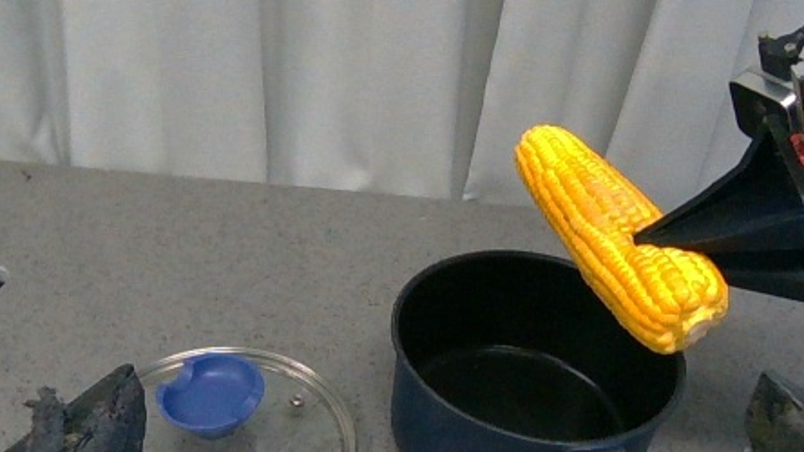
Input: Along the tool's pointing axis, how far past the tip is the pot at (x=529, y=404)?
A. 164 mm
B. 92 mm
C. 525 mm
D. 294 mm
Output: D
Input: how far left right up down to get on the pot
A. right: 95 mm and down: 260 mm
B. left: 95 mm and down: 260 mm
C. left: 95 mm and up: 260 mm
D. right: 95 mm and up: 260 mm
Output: A
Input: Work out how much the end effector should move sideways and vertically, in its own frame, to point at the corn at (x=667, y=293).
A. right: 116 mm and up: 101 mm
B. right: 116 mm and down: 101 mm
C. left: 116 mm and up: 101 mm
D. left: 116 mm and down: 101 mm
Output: B
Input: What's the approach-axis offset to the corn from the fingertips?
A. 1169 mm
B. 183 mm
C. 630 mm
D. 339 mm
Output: B
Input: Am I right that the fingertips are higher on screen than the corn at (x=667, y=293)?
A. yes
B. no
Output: B
